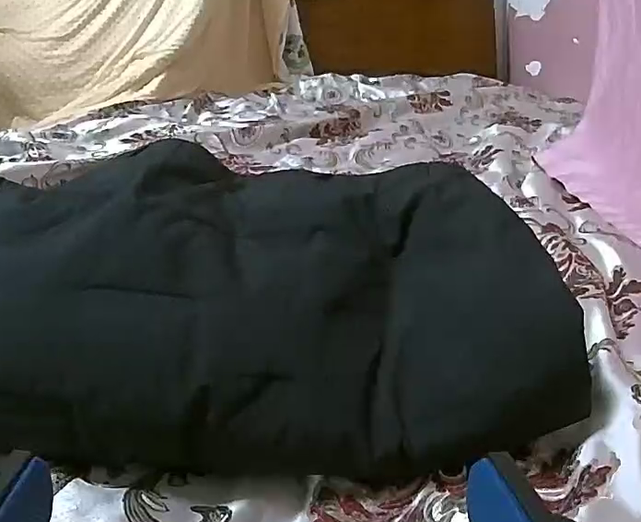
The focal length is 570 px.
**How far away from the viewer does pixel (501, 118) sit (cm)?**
113.2 centimeters

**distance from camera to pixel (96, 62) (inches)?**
55.4 inches

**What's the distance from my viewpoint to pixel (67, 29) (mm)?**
1398 millimeters

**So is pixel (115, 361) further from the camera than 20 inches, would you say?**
No

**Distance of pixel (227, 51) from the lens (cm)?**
166.7 centimeters

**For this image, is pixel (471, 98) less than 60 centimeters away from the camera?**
No

